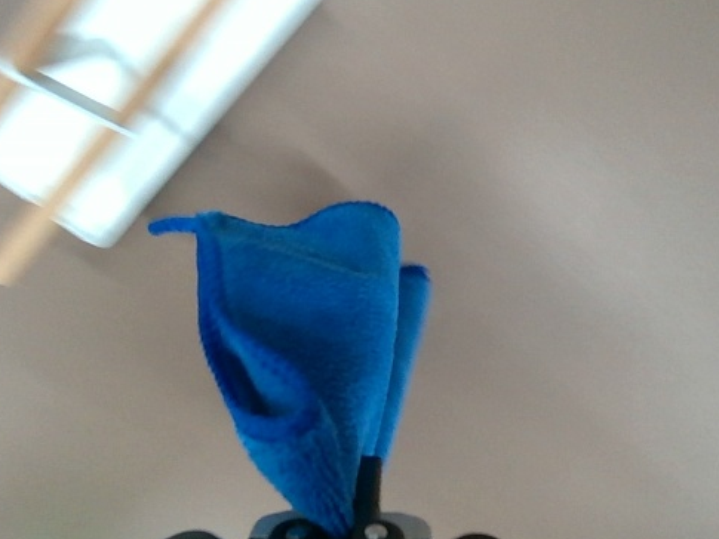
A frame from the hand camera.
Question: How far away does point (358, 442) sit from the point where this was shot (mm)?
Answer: 187 millimeters

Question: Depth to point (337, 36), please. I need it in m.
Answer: 0.388 meters

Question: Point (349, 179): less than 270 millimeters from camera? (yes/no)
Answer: no

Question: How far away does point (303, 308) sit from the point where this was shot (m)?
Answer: 0.221 meters

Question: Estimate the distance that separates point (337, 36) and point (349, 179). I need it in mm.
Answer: 97 millimeters

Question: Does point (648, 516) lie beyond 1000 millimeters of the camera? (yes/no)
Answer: no

